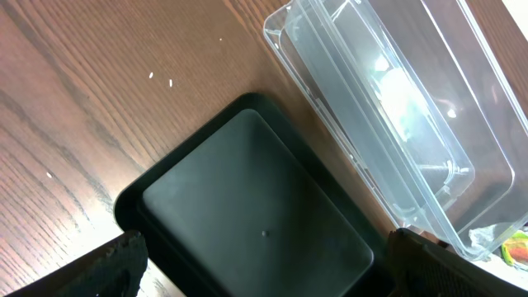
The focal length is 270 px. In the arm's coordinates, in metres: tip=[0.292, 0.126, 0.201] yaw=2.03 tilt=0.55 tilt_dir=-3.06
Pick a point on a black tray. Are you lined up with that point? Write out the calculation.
Black tray: pixel (247, 190)
Where the gripper would land: (222, 189)
Offset right in the image ≈ 0.028 m
Offset up in the image ≈ -0.002 m
Image right, in the arm's axes = (cos(yaw), sin(yaw)) = (cos(2.03), sin(2.03)) = (-0.443, 0.896)
Image up, in the arm's axes = (-sin(yaw), cos(yaw)) = (-0.896, -0.443)
Move = offset right × image right + offset up × image up = 0.028 × (-0.443, 0.896) + (-0.002) × (-0.896, -0.443) = (-0.011, 0.026) m
New position = tip + move = (0.292, 0.126) + (-0.011, 0.026) = (0.281, 0.152) m
Distance to move = √((-0.011)² + 0.026²) = 0.028 m
Lined up (within 0.02 m)? 0.028 ≥ 0.02, so no
